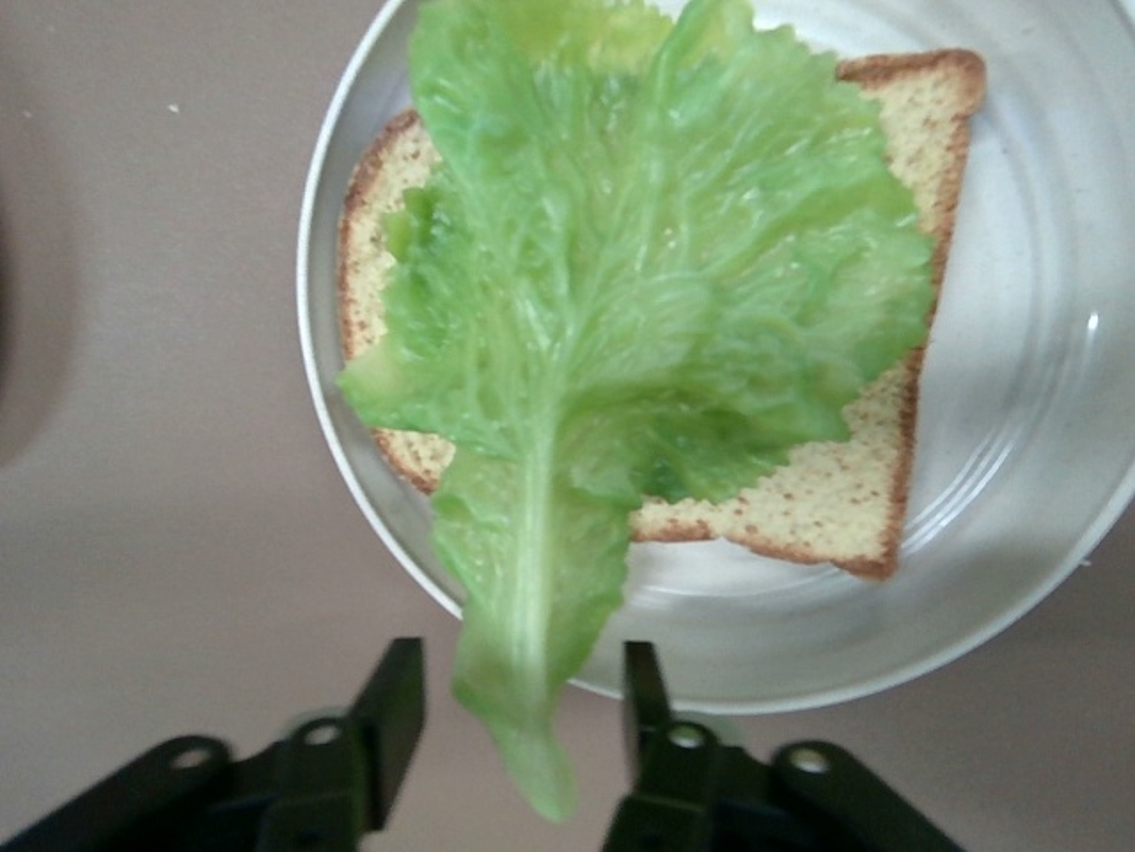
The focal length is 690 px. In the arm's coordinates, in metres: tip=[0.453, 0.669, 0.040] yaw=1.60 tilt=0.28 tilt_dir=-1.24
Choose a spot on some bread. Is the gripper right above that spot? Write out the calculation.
Bread: at (834, 506)
Where the gripper would land: (526, 679)
Error right in the picture ≈ 0.069 m
Error up in the picture ≈ 0.040 m
Picture right, in the arm's axes = (cos(yaw), sin(yaw)) = (cos(1.60), sin(1.60)) = (-0.029, 1.000)
Picture up, in the arm's axes = (-sin(yaw), cos(yaw)) = (-1.000, -0.029)
Move = error right · picture right + error up · picture up = 0.069 · (-0.029, 1.000) + 0.040 · (-1.000, -0.029) = (-0.042, 0.068) m
New position = tip + move = (0.453, 0.669) + (-0.042, 0.068) = (0.411, 0.737) m
Distance to move = √((-0.042)² + 0.068²) = 0.080 m
Lined up (within 0.02 m)? 0.080 ≥ 0.02, so no
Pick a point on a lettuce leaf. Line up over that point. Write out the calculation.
Lettuce leaf: at (660, 247)
Where the gripper would land: (526, 679)
Error right in the picture ≈ 0.032 m
Error up in the picture ≈ 0.099 m
Picture right, in the arm's axes = (cos(yaw), sin(yaw)) = (cos(1.60), sin(1.60)) = (-0.029, 1.000)
Picture up, in the arm's axes = (-sin(yaw), cos(yaw)) = (-1.000, -0.029)
Move = error right · picture right + error up · picture up = 0.032 · (-0.029, 1.000) + 0.099 · (-1.000, -0.029) = (-0.100, 0.029) m
New position = tip + move = (0.453, 0.669) + (-0.100, 0.029) = (0.353, 0.698) m
Distance to move = √((-0.100)² + 0.029²) = 0.104 m
Lined up before the move (within 0.02 m)? 0.104 ≥ 0.02, so no
